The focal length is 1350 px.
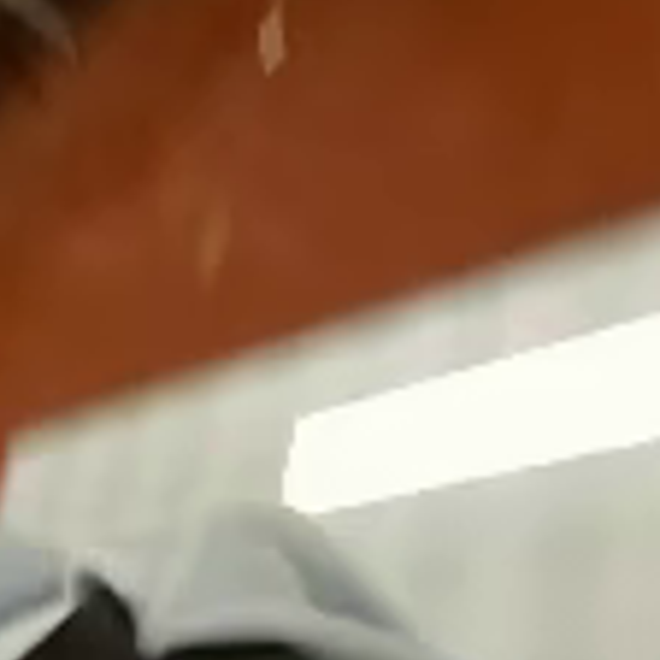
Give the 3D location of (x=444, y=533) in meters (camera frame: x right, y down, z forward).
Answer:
(0.055, 0.098, 0.664)

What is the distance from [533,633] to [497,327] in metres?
0.17

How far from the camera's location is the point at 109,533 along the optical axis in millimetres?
852

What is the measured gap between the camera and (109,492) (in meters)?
0.87

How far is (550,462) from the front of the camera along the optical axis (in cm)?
64.4

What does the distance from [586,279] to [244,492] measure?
0.23 meters

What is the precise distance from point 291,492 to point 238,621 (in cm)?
59.1

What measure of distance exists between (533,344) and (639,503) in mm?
113

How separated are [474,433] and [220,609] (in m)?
0.52

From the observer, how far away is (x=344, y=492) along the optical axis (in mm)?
726

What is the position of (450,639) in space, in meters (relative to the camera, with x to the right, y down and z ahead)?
(0.055, 0.142, 0.631)

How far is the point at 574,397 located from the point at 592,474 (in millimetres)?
43

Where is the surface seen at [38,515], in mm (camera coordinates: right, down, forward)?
(-201, 129, 918)

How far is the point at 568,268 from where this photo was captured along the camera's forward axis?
2.283 ft

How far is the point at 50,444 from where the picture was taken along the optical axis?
955mm

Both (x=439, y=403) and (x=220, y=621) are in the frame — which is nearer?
(x=220, y=621)

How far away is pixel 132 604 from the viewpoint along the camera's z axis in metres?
0.17

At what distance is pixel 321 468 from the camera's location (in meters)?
0.75

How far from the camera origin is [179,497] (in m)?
0.82
